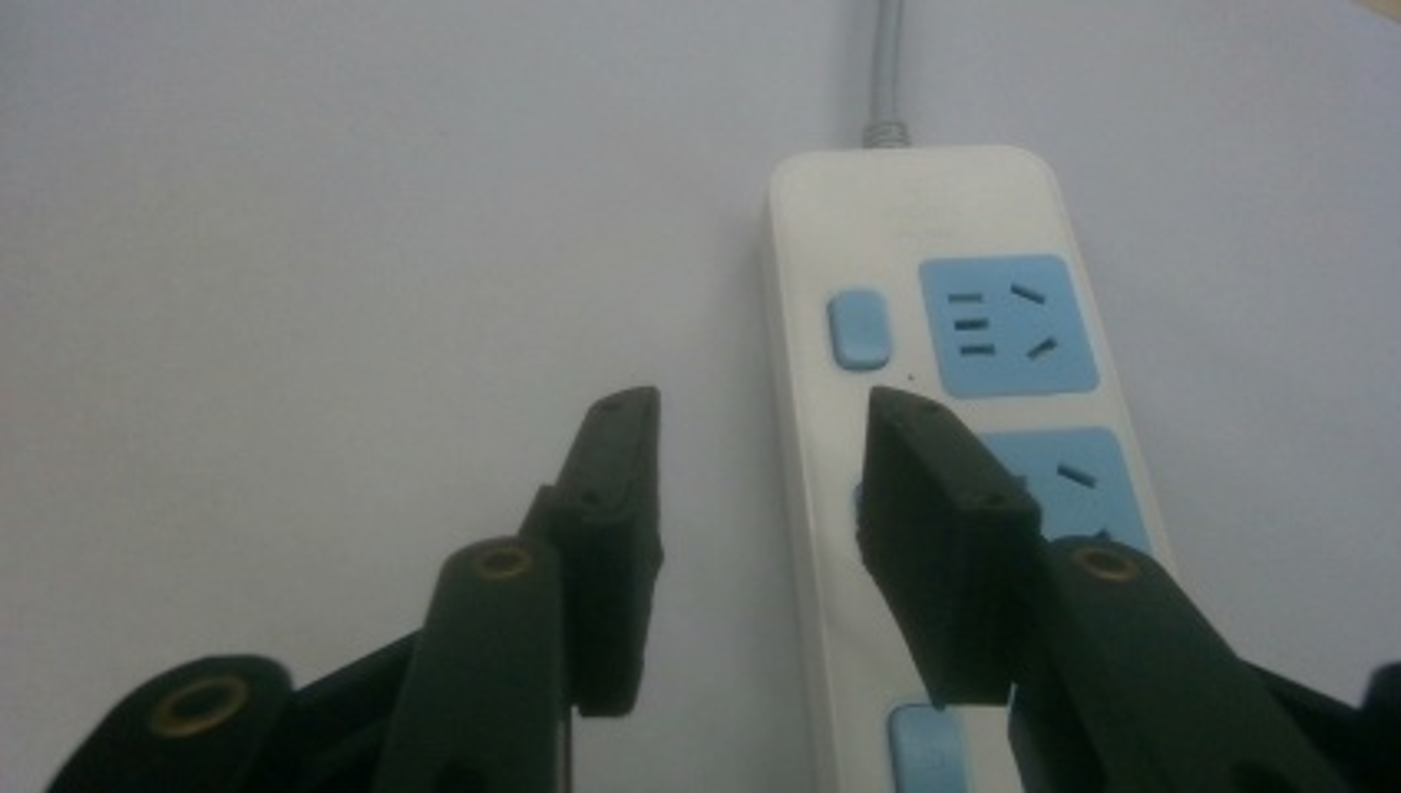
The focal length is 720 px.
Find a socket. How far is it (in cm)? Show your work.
Location: (999, 299)
Edges: (929, 329), (1081, 323)
Apparent span = √((1081 − 929)² + (329 − 323)²) = 152 px
Physical span ≈ 3.4 cm
Distance from the camera = focal length × physical span ÷ apparent span = 720 × 3.4 ÷ 152 = 16.1 cm
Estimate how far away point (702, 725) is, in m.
0.154
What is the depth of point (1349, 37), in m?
0.234
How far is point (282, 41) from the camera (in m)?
0.221
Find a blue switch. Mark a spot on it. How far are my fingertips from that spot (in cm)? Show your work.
Where the fingertips would meet: pixel (756, 438), depth ≈ 11.2 cm
Blue switch: pixel (857, 322), depth ≈ 15.7 cm
Ahead = object depth − fingertip depth = 15.7 − 11.2 = 4.5 cm
Right of the fingertips ≈ 2.6 cm
Down from the fingertips ≈ -2.3 cm
Total distance = √(ahead² + right² + down²) = √(4.5² + 2.6² + (-2.3)²) = 5.7 cm
